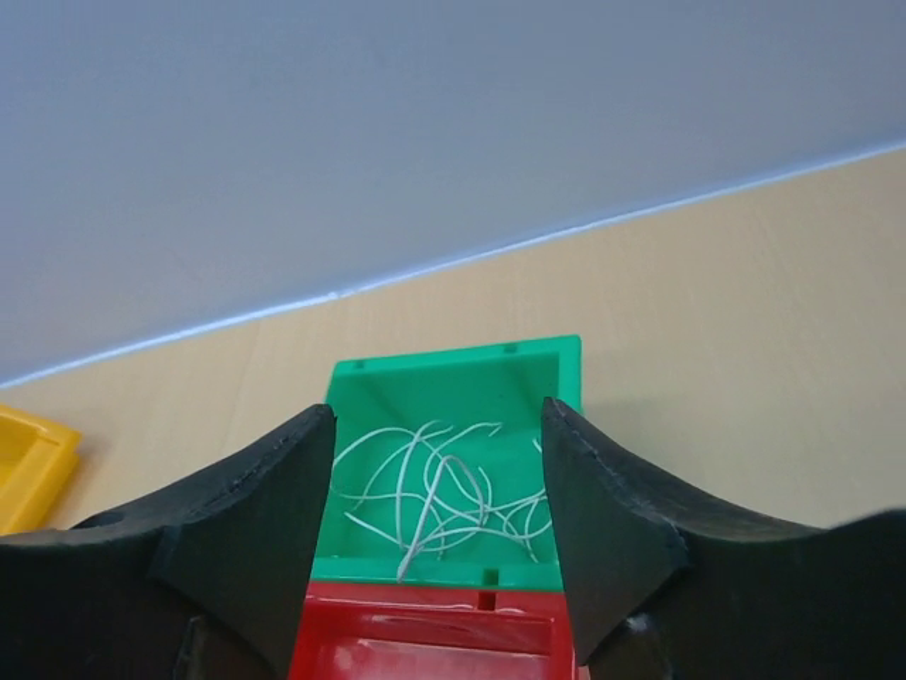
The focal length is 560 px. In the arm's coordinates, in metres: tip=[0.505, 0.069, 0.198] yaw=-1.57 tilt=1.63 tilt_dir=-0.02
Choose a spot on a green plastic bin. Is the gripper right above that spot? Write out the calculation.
Green plastic bin: pixel (460, 388)
Spot straight below the gripper: (535, 559)
Offset right in the picture ≈ -0.035 m
Offset up in the picture ≈ 0.108 m
Picture right, in the arm's axes = (cos(yaw), sin(yaw)) = (cos(-1.57), sin(-1.57)) = (0.001, -1.000)
Picture up, in the arm's axes = (-sin(yaw), cos(yaw)) = (1.000, 0.001)
Move = offset right × picture right + offset up × picture up = -0.035 × (0.001, -1.000) + 0.108 × (1.000, 0.001) = (0.108, 0.035) m
Target = tip + move = (0.505, 0.069) + (0.108, 0.035) = (0.613, 0.104) m
Distance to move = √(0.108² + 0.035²) = 0.114 m
Lined up (within 0.02 m)? 0.114 ≥ 0.02, so no
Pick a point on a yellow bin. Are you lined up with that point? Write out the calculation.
Yellow bin: pixel (38, 459)
Spot straight below the gripper: (535, 559)
Offset right in the picture ≈ -0.397 m
Offset up in the picture ≈ 0.149 m
Picture right, in the arm's axes = (cos(yaw), sin(yaw)) = (cos(-1.57), sin(-1.57)) = (0.001, -1.000)
Picture up, in the arm's axes = (-sin(yaw), cos(yaw)) = (1.000, 0.001)
Move = offset right × picture right + offset up × picture up = -0.397 × (0.001, -1.000) + 0.149 × (1.000, 0.001) = (0.149, 0.397) m
Target = tip + move = (0.505, 0.069) + (0.149, 0.397) = (0.654, 0.466) m
Distance to move = √(0.149² + 0.397²) = 0.424 m
Lined up (within 0.02 m)? 0.424 ≥ 0.02, so no
